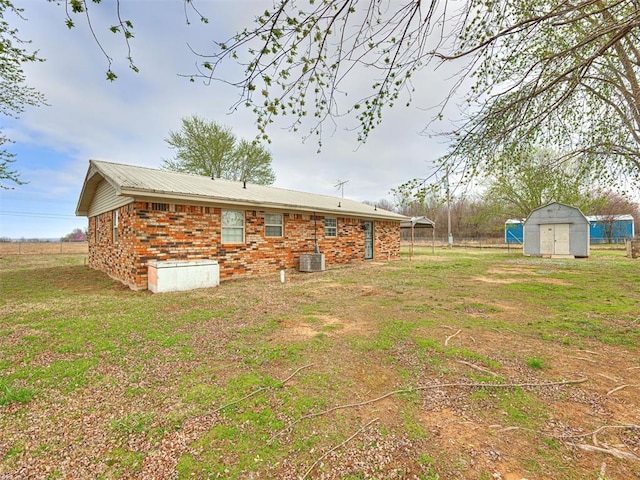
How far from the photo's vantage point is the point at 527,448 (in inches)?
69.6

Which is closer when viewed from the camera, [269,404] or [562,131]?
[269,404]

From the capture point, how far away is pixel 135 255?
6949mm

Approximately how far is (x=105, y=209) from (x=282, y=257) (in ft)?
21.6

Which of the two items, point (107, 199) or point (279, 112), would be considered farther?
point (107, 199)

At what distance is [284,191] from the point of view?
13.7 meters

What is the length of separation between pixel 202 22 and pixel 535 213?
20915mm

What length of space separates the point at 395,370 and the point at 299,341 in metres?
1.38

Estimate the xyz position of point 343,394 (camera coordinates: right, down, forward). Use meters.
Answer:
(0.22, 1.41, 2.45)

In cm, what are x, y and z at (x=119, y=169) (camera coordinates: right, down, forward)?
(-629, -221, 839)

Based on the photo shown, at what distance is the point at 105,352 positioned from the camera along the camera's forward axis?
3.38 meters

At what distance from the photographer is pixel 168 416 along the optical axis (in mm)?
2152

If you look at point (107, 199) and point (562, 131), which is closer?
point (562, 131)

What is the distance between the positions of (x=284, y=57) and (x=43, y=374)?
4.13 m

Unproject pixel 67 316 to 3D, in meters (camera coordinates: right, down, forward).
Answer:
(-4.63, 1.40, 4.90)

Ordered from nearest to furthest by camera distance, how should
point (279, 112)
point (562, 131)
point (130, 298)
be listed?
point (279, 112) → point (562, 131) → point (130, 298)

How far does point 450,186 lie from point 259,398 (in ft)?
11.9

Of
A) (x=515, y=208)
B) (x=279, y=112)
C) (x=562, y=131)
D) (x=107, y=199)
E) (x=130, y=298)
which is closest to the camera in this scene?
(x=279, y=112)

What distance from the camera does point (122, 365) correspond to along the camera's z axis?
3043 mm

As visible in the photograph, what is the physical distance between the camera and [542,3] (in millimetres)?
3682

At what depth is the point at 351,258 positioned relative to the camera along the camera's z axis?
42.4 feet

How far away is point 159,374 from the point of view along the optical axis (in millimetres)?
2830

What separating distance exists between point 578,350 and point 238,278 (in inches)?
315
